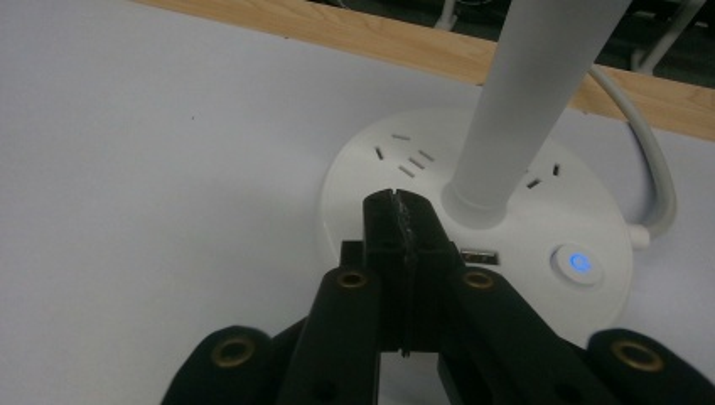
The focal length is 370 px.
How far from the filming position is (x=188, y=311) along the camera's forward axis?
0.457 ft

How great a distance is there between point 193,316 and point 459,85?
0.661 ft

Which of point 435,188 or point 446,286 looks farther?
point 435,188

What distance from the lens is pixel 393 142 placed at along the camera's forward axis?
15.7 centimetres

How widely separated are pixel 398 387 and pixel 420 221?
0.229 ft

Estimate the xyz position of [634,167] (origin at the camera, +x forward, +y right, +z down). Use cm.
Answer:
(19.6, 15.0, -1.8)

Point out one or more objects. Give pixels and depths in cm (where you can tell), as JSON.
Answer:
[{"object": "stem", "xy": [540, 93], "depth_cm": 8.9}, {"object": "white cable", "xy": [658, 176]}, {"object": "button", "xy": [580, 264], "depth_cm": 12.2}]

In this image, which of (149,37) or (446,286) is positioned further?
(149,37)

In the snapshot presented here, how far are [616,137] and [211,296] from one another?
23.0 cm

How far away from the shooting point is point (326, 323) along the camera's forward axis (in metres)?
0.060

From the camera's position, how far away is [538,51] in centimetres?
8.2

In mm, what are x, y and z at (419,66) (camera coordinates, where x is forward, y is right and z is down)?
(281, 48, -104)

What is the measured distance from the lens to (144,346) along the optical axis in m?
0.131

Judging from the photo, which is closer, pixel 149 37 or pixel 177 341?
pixel 177 341

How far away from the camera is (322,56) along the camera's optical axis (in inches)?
9.74

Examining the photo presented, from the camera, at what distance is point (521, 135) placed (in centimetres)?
10.0

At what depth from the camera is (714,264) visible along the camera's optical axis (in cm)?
16.2

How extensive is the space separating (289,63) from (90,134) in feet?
0.399
